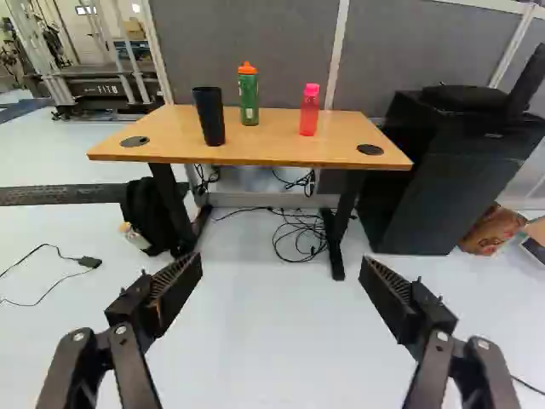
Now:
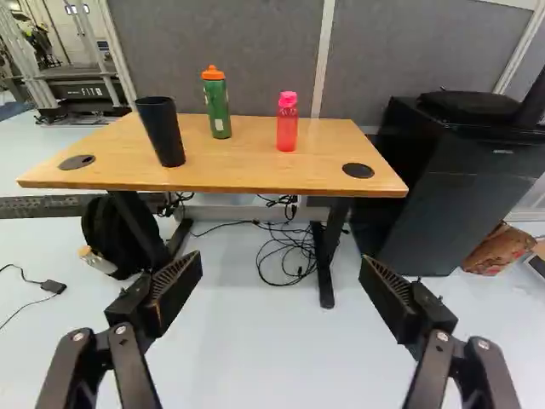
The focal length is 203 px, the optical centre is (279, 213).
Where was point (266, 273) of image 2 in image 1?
[281, 251]
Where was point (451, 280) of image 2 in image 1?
[451, 260]
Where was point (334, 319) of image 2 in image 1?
[343, 293]
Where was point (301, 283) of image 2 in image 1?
[314, 260]
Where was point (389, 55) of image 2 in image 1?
[395, 55]
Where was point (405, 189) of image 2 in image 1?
[411, 163]
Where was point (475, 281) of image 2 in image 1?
[473, 261]
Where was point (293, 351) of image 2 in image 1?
[310, 315]
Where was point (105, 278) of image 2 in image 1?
[139, 253]
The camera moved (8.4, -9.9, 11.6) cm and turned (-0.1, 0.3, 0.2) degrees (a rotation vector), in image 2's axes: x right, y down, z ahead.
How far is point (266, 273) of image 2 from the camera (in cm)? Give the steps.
Same point in image 1: (281, 251)
Lens distortion: small
With the camera's turn undone = (281, 251) rotated by (0.1, -0.3, -0.2) degrees = (280, 251)
Parallax in y = 251 - 273 = -22 px
Pixels from centre = 251 - 213 = 38 px
Depth = (focal length * move down - pixels from centre * move ahead) / parallax = (203 * (-9.9) - 38 * 11.6) / (-22) = (-2009.7 - 440.8) / (-22) = -2450.5 / (-22) = 111.4 cm
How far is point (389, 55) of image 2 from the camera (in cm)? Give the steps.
Same point in image 1: (395, 55)
Lens distortion: small
With the camera's turn undone = (395, 55) rotated by (0.1, -0.3, -0.2) degrees = (393, 54)
Parallax in x = 393 - 389 = 4 px, too small to triangulate
Estimated depth: about 85.4 cm
